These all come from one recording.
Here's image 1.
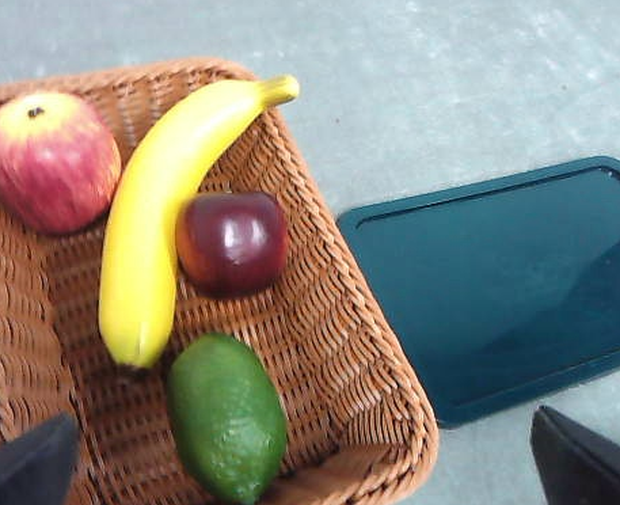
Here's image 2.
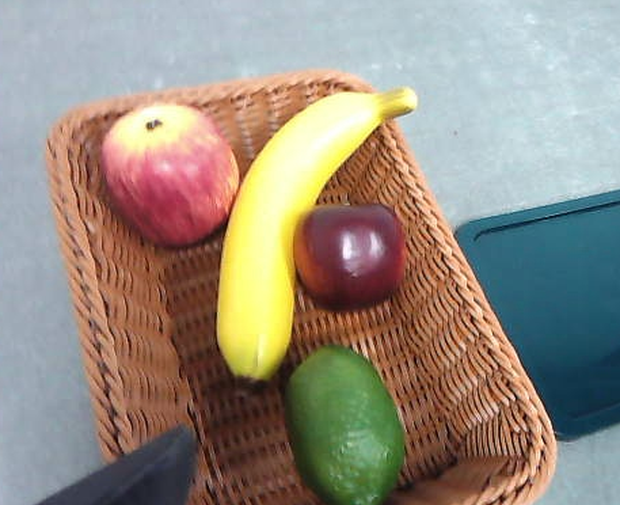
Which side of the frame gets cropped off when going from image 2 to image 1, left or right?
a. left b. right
a. left
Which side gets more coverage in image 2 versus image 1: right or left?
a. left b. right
a. left
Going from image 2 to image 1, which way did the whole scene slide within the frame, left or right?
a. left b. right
a. left
